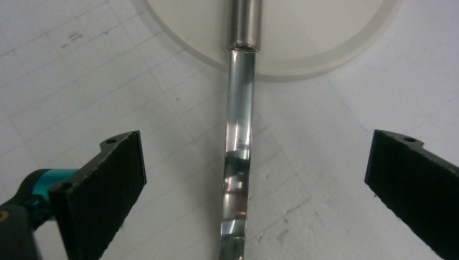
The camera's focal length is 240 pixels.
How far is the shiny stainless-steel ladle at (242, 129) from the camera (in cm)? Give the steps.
True size ≈ 1.6 cm
Edges: (227, 129), (251, 130)
Size in pixels = √((251 - 227)² + (130 - 129)²) = 24 px
Depth = focal length × true size / size in pixels = 240 × 1.6 / 24 = 16.0 cm
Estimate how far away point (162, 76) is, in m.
0.165
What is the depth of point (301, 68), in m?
0.160
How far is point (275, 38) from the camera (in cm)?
16.1
